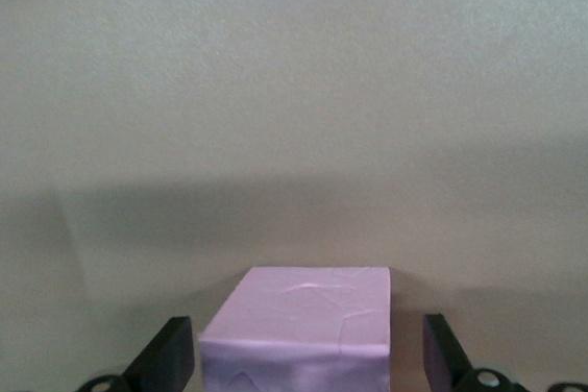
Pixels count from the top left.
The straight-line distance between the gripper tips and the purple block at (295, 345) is four centimetres.
